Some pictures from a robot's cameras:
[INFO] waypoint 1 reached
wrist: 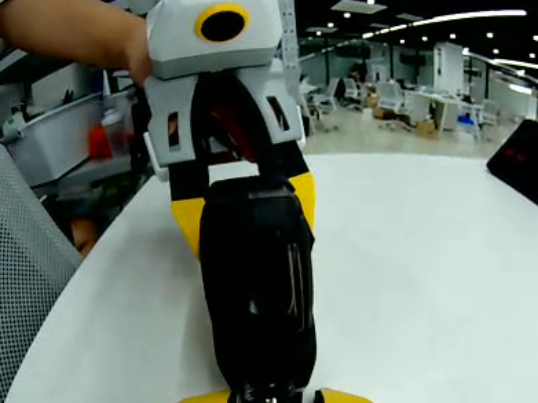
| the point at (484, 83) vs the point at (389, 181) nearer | The point at (389, 181) |
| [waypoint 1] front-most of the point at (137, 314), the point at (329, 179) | The point at (137, 314) |
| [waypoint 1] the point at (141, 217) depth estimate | 31.8 centimeters |
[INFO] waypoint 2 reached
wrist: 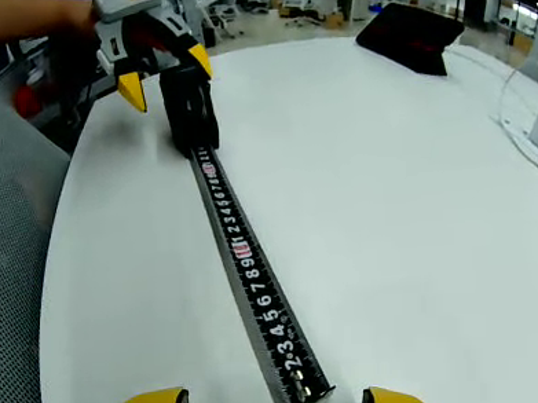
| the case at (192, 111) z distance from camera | 26.1 centimeters |
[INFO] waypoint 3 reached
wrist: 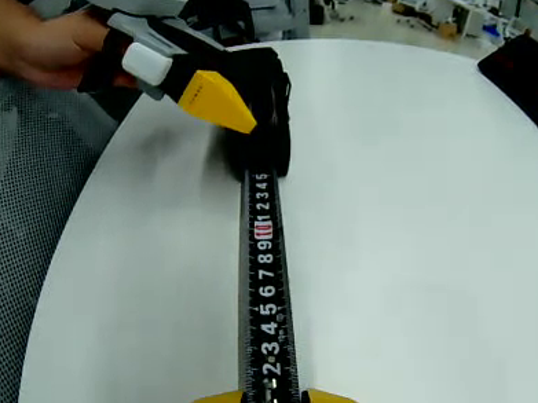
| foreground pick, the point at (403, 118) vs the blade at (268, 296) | The blade at (268, 296) |
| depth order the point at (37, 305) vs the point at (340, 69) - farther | The point at (340, 69) |
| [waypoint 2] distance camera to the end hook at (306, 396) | 11.3 centimeters |
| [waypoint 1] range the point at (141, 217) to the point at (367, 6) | 598.2 centimeters |
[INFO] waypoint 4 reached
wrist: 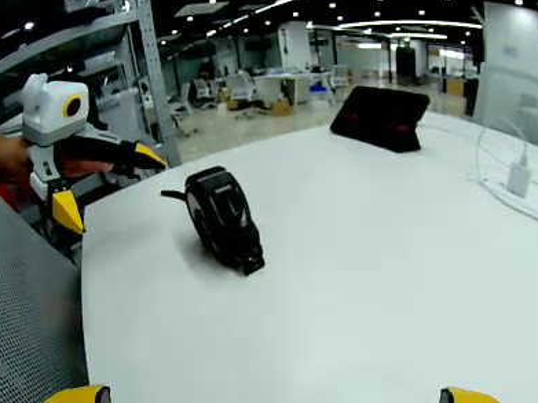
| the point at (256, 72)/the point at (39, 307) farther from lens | The point at (256, 72) |
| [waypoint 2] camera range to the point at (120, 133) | 36.1 centimeters |
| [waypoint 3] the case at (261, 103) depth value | 19.2 centimeters |
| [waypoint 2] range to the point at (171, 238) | 21.0 centimeters |
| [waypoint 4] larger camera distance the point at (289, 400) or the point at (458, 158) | The point at (458, 158) |
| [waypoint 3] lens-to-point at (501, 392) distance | 9.6 centimeters |
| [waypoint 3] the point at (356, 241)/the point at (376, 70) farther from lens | The point at (376, 70) |
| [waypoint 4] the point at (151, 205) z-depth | 43.7 centimeters |
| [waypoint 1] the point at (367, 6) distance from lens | 444.6 centimeters |
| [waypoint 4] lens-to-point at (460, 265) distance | 23.1 centimeters |
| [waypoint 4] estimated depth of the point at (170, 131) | 102.1 centimeters |
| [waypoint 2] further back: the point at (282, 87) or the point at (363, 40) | The point at (363, 40) |
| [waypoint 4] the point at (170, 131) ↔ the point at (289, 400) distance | 102.8 centimeters |
